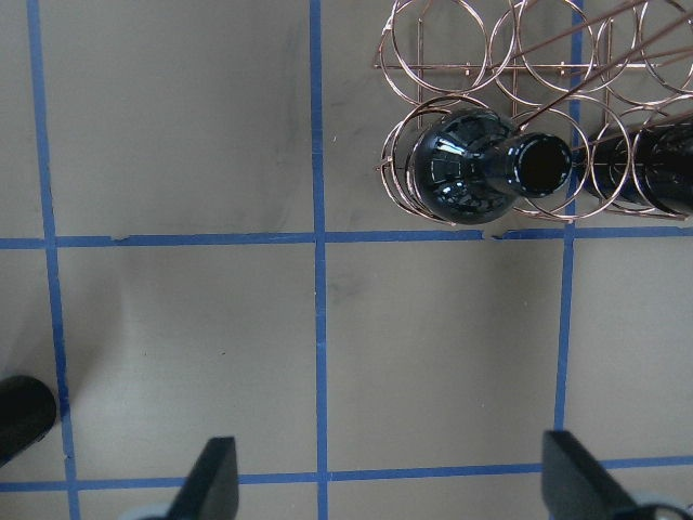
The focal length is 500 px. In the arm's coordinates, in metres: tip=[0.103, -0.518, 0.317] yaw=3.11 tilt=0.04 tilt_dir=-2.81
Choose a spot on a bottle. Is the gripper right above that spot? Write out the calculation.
Bottle: pixel (470, 163)
Spot straight below the gripper: (349, 296)
Gap right in the image ≈ 0.063 m
Gap up in the image ≈ 0.102 m
Image right, in the arm's axes = (cos(yaw), sin(yaw)) = (cos(3.11), sin(3.11)) = (-1.000, 0.032)
Image up, in the arm's axes = (-sin(yaw), cos(yaw)) = (-0.032, -1.000)
Move = gap right × image right + gap up × image up = 0.063 × (-1.000, 0.032) + 0.102 × (-0.032, -1.000) = (-0.066, -0.100) m
Target = tip + move = (0.103, -0.518) + (-0.066, -0.100) = (0.037, -0.618) m
Distance to move = √((-0.066)² + (-0.100)²) = 0.120 m
Lined up (within 0.02 m)? 0.120 ≥ 0.02, so no
